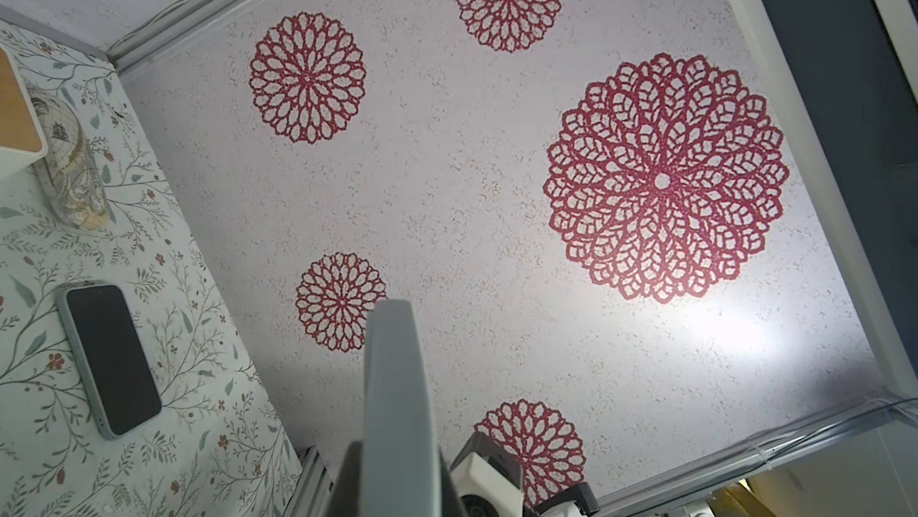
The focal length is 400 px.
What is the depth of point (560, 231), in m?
0.690
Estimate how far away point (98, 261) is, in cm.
46.8
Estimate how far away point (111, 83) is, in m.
0.629
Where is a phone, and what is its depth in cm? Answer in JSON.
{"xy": [91, 303], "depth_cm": 42.3}
